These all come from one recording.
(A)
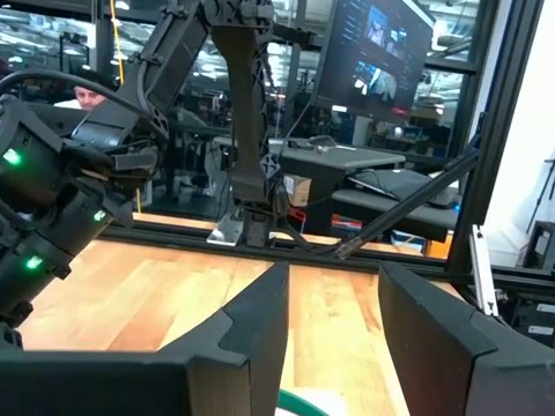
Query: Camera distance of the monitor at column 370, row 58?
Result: 103.6 cm
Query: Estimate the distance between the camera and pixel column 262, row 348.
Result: 6.6 cm
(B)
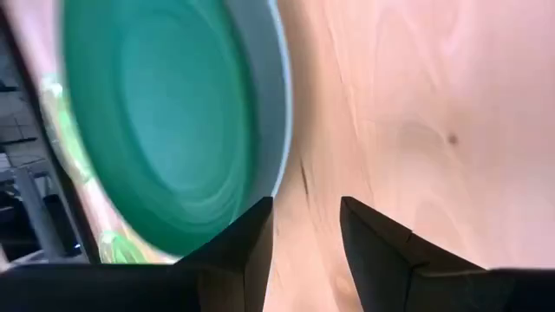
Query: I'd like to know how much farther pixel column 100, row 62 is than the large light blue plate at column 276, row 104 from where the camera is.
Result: 9.9 cm
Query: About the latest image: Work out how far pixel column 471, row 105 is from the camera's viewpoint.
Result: 11.8 cm
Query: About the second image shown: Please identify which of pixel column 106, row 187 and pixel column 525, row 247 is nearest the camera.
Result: pixel column 525, row 247
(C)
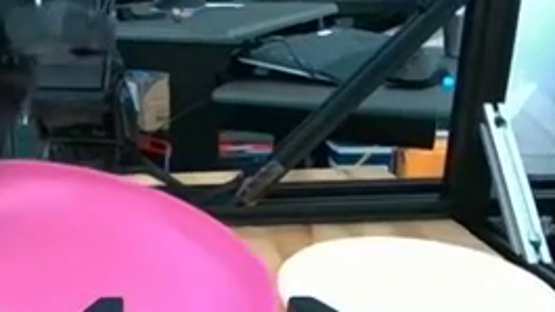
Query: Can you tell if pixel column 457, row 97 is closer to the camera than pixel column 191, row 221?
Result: no
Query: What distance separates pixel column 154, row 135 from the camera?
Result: 100.0 cm
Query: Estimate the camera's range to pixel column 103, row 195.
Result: 41.2 cm
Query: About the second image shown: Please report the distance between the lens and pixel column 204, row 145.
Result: 22.3 cm
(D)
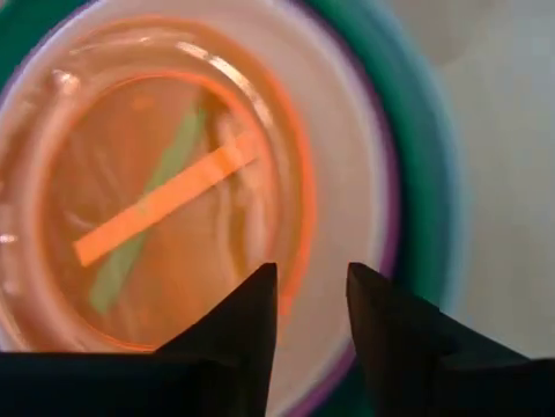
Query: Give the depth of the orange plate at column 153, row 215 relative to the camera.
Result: 15.1 cm
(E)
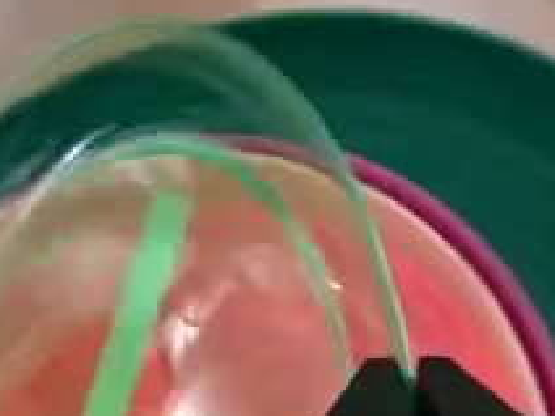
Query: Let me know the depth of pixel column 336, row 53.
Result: 23.7 cm
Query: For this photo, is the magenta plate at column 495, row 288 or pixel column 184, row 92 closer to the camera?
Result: the magenta plate at column 495, row 288
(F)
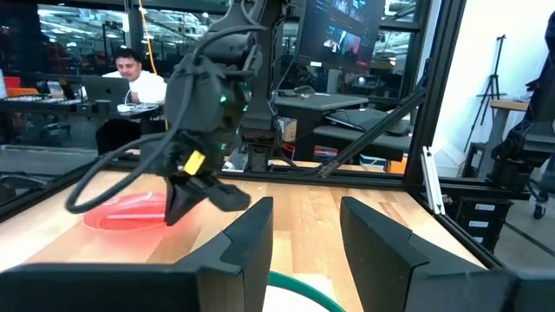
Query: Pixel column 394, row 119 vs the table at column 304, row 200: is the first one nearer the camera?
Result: no
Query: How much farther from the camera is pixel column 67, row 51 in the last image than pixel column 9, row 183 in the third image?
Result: 271.2 cm
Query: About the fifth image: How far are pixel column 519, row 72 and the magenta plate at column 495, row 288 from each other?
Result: 6.7 cm
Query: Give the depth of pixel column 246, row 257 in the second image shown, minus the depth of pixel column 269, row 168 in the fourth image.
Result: -8.0 cm
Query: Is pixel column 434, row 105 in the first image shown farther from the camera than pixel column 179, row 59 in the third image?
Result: yes
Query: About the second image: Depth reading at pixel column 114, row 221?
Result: 39.7 cm
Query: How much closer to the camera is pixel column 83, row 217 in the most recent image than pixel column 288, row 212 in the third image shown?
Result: 21.6 cm
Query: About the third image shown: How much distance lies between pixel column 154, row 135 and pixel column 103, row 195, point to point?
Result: 59.5 cm
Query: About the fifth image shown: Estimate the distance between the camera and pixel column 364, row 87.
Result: 22.9 cm
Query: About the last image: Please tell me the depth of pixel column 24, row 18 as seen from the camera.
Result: 293.0 cm
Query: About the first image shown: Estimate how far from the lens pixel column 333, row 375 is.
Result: 37.3 cm
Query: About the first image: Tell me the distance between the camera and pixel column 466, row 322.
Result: 6.7 cm
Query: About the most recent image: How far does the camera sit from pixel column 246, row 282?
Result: 6.1 cm
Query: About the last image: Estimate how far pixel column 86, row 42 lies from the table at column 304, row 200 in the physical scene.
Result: 363.5 cm
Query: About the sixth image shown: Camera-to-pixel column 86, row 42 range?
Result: 309.8 cm
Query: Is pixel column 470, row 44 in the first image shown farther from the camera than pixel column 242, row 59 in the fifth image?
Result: yes
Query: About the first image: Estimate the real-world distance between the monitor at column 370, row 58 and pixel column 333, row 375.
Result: 91.0 cm
